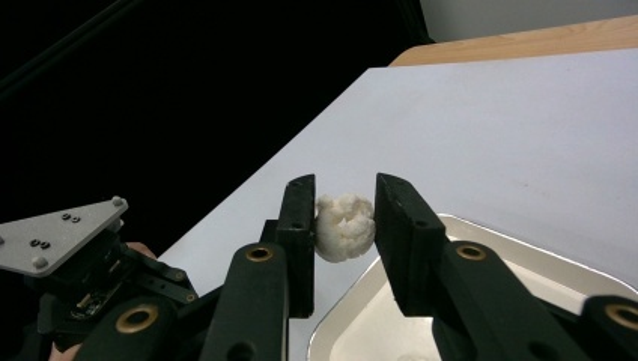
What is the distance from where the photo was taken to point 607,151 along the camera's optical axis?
8.90 inches

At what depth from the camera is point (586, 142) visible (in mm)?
241

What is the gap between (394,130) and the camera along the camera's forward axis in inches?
15.75

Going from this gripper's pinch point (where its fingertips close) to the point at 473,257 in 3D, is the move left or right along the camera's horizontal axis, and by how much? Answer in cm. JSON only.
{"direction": "right", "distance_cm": 2.3}

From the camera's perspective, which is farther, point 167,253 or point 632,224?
point 167,253

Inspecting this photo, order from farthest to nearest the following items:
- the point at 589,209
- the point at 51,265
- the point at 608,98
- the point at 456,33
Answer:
the point at 456,33 → the point at 608,98 → the point at 589,209 → the point at 51,265

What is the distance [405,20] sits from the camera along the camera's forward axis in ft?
3.729

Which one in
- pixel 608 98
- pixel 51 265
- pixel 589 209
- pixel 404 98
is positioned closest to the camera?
pixel 51 265

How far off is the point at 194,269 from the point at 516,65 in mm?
448

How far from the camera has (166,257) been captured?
47.5cm

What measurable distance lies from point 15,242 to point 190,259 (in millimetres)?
277

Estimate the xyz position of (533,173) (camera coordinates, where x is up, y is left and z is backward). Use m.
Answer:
(0.005, -0.162, -0.245)

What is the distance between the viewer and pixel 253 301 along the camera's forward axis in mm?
55

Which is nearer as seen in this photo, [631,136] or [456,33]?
[631,136]

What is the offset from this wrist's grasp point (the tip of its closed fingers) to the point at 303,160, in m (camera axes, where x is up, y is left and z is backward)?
(0.035, 0.031, -0.364)

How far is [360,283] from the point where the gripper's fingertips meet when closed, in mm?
149

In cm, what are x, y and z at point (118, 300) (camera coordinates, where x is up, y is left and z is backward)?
(-7.7, 12.8, -20.8)

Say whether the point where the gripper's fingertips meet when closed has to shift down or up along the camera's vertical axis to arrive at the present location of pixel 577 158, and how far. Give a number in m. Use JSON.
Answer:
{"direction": "up", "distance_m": 0.022}

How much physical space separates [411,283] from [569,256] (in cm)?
17.0

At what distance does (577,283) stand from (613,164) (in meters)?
0.100

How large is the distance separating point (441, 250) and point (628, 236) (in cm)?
18.3

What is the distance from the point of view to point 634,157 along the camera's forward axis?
0.699 ft

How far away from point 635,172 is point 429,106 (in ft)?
0.721

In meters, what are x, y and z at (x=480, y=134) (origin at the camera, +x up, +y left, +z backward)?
(0.043, -0.154, -0.309)

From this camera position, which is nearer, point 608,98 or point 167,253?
point 608,98

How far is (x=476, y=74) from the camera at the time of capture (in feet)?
1.291

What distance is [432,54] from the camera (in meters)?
0.517
